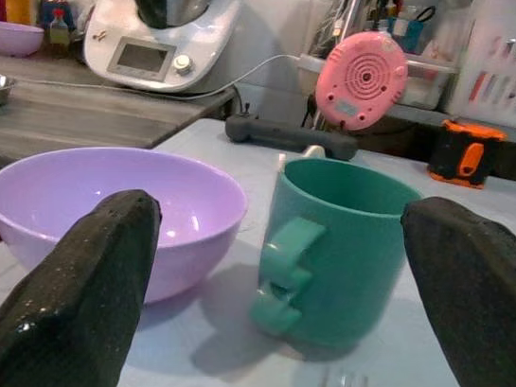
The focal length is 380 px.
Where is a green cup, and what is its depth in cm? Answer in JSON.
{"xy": [333, 256], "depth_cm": 18.0}
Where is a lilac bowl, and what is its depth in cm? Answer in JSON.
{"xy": [41, 193], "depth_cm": 23.7}
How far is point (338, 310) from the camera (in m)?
0.20
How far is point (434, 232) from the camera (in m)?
0.09
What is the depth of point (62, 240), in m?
0.07
